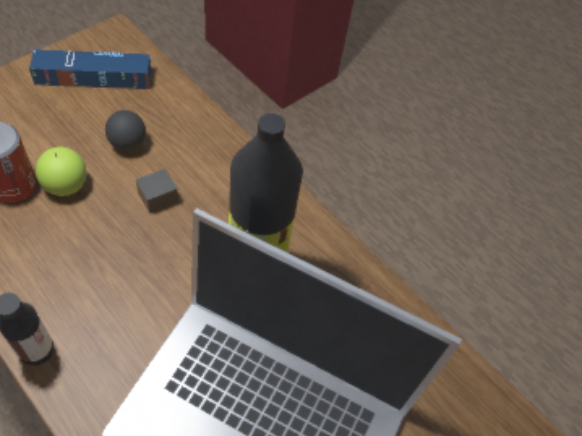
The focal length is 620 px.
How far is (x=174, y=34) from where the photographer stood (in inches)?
102.64

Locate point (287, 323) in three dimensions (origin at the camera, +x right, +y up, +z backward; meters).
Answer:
(-0.005, -0.137, -0.795)

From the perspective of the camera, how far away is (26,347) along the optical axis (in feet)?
2.515

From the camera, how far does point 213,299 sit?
842 millimetres

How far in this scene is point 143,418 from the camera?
77.7 cm

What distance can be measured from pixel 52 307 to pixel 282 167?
41.0 cm

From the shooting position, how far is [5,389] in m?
1.684

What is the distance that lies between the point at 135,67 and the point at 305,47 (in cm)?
123.1

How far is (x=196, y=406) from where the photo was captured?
0.794m

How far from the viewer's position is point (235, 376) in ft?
2.703

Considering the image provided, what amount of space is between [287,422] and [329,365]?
9.4 centimetres

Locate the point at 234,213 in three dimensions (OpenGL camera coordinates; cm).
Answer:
(-7.3, 0.6, -78.5)

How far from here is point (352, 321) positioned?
725 mm

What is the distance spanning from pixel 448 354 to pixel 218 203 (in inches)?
18.44
